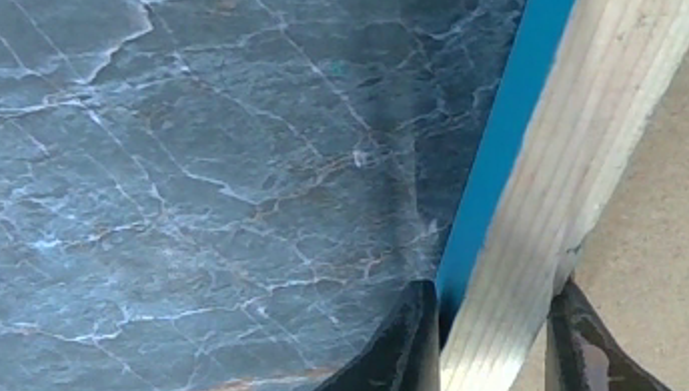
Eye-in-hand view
From the camera's viewpoint, is the spot at (387, 389) closer in than the spot at (481, 63)? Format: JSON Answer: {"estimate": true}
Which has the lower depth value, the spot at (433, 143) or the spot at (227, 249)? Format: JSON Answer: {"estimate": "spot at (433, 143)"}
Does the gap between the lens and the spot at (579, 57) exceed 8 centimetres? Format: JSON Answer: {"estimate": true}
Range to the spot at (623, 221)? Report lengths in cm. Format: JSON Answer: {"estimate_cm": 14.1}
How far does the camera sit from the spot at (437, 111)? Report lengths in cm. Format: JSON Answer: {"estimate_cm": 13.0}
How far from the spot at (579, 57) is the spot at (433, 143)? Report lengths in cm. Format: JSON Answer: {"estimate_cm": 3.4}
